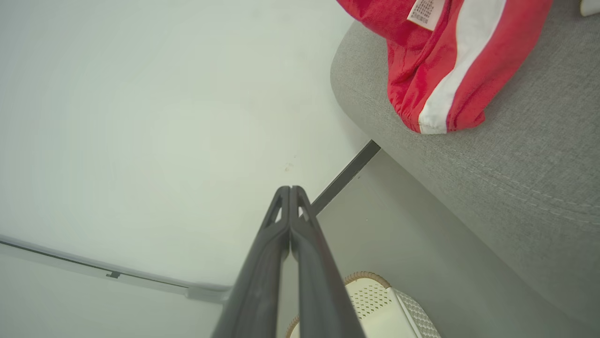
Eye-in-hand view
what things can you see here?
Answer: gripper, red and white clothing, grey sofa, basket, wall
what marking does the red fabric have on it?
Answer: a wide white stripe
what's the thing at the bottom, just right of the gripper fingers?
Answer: it's a cream-coloured basket with small holes in it.
How much greater is the camera distance to pixel (347, 54) than to pixel (421, 76)? Report lengths in centimetres. Leave out the unit.
Answer: 19.2
